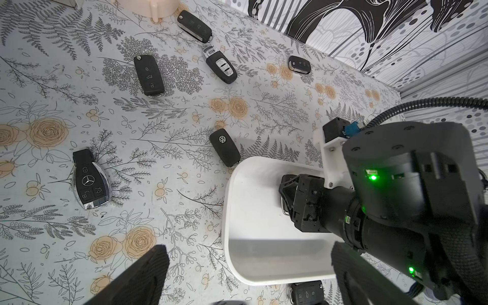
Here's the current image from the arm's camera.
<question>left or right: which way must the black car key @ (145,61) be moved to line up with the gripper? Return JSON.</question>
<answer>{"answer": "right"}</answer>
<question>Looking at the photo, should the gripper move up or down to increase its distance from the black car key @ (145,61)? Return JSON.</question>
<answer>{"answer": "down"}</answer>
<question>To open up space between the gripper and the badged fob @ (222,143), which way should the gripper move sideways? Return JSON.</question>
<answer>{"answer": "right"}</answer>
<question>Along the gripper's pointing axis, does a displacement of 50 centimeters bring the fingertips beyond the plane level with the black car key @ (145,61)? Return JSON.</question>
<answer>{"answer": true}</answer>
